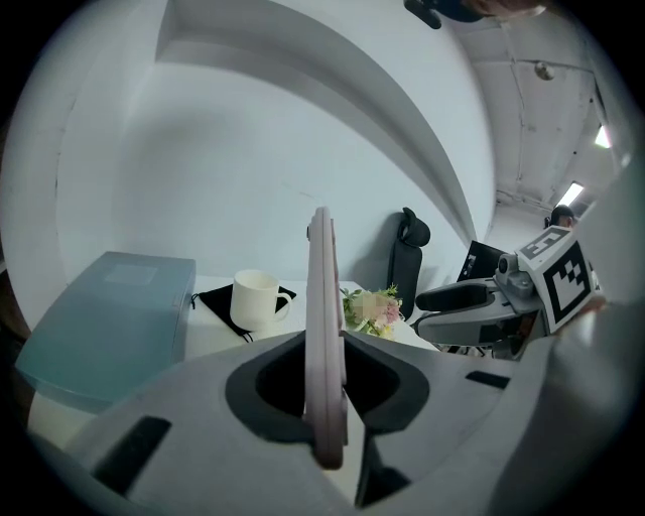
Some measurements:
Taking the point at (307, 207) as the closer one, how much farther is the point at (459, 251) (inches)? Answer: 44.9
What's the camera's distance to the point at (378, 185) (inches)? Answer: 23.4
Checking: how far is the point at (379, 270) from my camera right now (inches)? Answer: 31.7
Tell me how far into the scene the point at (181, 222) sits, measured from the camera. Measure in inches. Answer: 12.3
